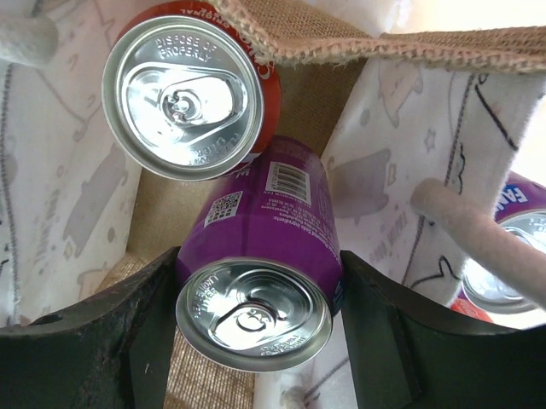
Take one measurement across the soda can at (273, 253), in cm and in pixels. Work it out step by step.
Actual span ≈ 5.6 cm
Endpoints: (179, 252), (339, 255)
Span in the image = sqrt((339 - 179)^2 + (255 - 252)^2) = 160 px
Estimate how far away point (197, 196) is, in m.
0.249
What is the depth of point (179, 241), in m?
0.265
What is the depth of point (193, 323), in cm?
11.5
